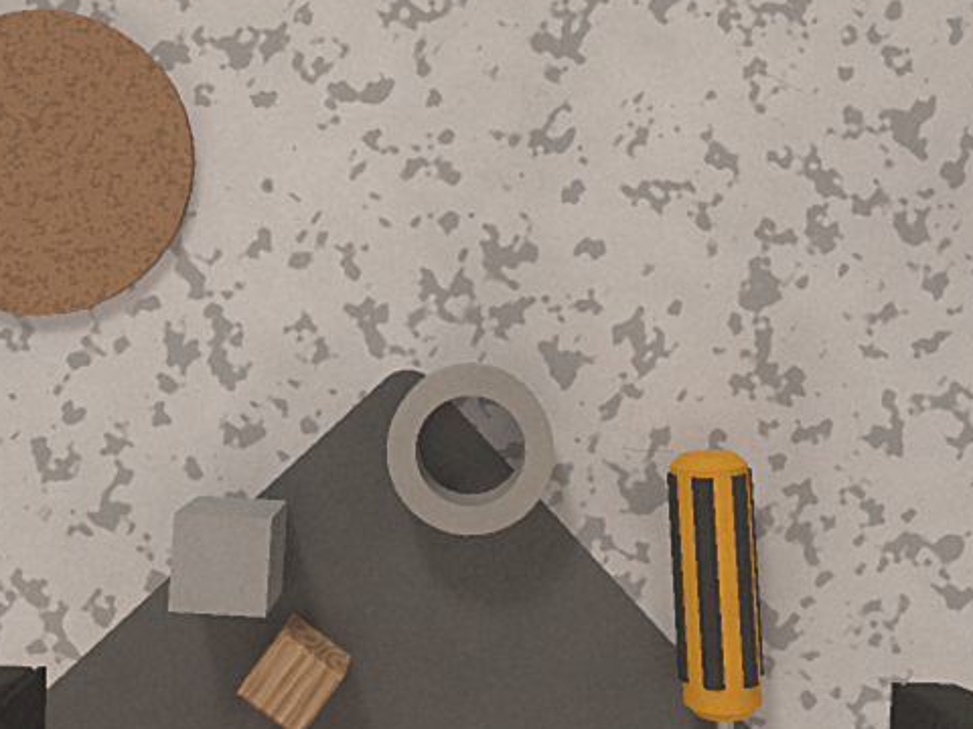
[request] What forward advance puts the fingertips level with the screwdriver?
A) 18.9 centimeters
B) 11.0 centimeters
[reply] A
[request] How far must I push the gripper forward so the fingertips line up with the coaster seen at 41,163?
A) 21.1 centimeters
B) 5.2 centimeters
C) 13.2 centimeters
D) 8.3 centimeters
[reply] A
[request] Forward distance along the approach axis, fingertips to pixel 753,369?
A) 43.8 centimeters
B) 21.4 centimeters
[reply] B
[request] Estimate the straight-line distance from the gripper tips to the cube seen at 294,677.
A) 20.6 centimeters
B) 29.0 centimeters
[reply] A
